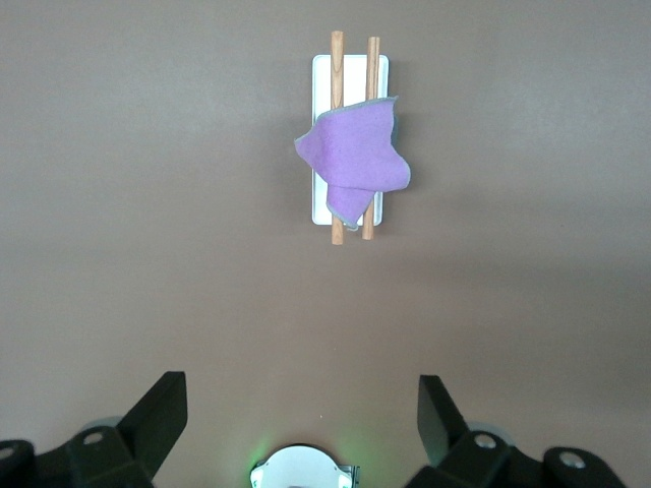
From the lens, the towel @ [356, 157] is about 459 millimeters away.
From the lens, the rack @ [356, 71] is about 554 millimeters away.
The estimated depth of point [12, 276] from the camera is 655 millimeters.
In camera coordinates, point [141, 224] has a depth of 625 millimeters.
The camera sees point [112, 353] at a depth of 686 millimeters.
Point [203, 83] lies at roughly 569 millimeters from the camera.
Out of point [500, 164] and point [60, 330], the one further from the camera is point [60, 330].
